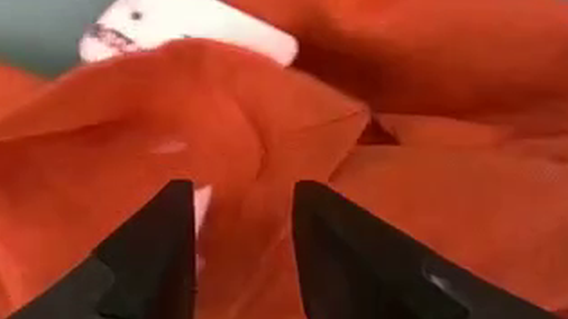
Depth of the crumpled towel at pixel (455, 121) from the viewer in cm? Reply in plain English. I'd say 16.0 cm.
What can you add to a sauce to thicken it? A cornstarch slurry
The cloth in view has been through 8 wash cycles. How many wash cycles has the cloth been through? The cloth has been through 8 wash cycles.
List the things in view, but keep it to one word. Fabric
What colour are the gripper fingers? The gripper fingers are black.
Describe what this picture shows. A close-up from a gripper camera shows two dark gripper fingers over crumpled fabric, with a pale, rounded-corner object partly covered near the top.
